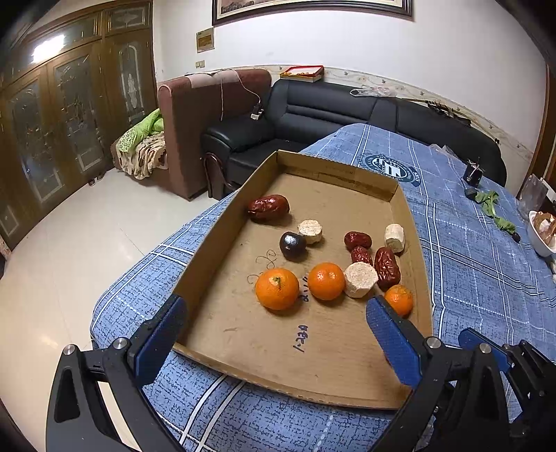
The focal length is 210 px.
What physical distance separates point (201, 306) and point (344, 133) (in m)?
0.569

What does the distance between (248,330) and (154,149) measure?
1.740 metres

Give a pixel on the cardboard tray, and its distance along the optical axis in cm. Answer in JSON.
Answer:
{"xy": [222, 229], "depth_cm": 21.0}

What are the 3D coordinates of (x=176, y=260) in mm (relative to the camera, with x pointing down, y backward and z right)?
(28, -210, -108)

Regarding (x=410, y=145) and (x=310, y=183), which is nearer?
(x=310, y=183)

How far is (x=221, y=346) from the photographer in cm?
14.6

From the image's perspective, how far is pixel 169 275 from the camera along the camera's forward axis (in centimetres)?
19.6

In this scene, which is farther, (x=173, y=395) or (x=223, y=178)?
(x=223, y=178)

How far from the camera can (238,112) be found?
1.436 m

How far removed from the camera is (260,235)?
23.4 centimetres

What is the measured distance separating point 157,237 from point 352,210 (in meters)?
1.397

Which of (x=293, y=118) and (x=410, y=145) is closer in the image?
(x=410, y=145)

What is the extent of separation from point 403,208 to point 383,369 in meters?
0.205

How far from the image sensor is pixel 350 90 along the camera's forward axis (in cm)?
116.3

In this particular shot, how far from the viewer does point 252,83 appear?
54.67 inches

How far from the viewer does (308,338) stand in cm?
15.6

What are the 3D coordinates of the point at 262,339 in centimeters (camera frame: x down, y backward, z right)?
(8.3, -15.4, -1.2)

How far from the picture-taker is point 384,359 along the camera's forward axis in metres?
0.140
